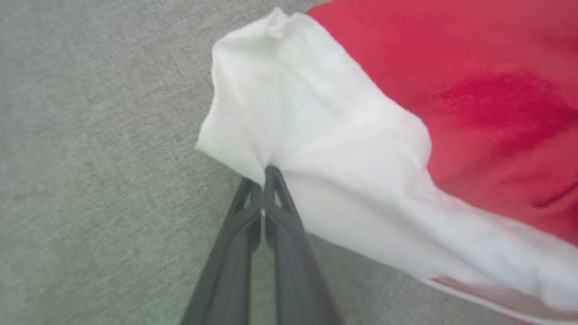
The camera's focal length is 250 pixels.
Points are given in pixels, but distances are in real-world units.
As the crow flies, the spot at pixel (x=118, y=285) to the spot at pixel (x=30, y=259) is 0.041m.
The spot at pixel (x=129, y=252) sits 0.100m from the camera.
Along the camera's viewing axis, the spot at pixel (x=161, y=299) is 0.099m out.
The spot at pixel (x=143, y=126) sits 0.110m from the camera.
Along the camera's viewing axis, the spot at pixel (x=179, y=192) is 0.107m out.
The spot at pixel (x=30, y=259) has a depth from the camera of 0.095m.
